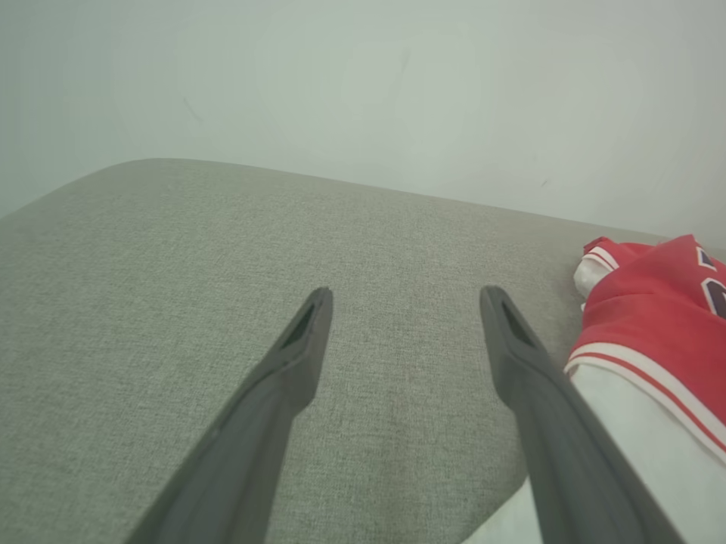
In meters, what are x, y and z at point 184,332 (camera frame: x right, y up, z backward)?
(-0.104, -0.036, -0.222)

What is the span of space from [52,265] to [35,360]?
9.4cm

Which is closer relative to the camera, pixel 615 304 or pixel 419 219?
pixel 615 304

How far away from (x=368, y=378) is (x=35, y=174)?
78.4 cm

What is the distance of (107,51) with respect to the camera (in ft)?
1.882

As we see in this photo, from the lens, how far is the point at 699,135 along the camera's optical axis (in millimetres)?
534

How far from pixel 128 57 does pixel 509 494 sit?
2.382 feet

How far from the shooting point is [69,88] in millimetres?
604

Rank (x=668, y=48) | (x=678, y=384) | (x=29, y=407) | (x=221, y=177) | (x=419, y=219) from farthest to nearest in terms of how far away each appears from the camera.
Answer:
(x=668, y=48) → (x=221, y=177) → (x=419, y=219) → (x=29, y=407) → (x=678, y=384)

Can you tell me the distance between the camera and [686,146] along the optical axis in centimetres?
54.5

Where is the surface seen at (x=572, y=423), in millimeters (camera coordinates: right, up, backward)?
(39, -28, -61)

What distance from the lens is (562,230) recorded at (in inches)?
15.90

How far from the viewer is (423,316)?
0.246 meters

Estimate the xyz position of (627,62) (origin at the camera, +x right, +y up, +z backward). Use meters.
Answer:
(0.393, 0.316, -0.501)

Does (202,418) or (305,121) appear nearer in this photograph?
(202,418)

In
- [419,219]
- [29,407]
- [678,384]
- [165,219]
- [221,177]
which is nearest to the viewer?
[678,384]

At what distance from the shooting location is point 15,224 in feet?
1.069

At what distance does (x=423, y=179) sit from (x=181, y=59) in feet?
1.335

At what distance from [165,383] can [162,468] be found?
0.045m

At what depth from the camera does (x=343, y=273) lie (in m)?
0.278

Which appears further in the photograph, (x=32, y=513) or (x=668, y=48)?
(x=668, y=48)

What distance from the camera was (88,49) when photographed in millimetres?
574

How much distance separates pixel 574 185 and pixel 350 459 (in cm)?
61.6
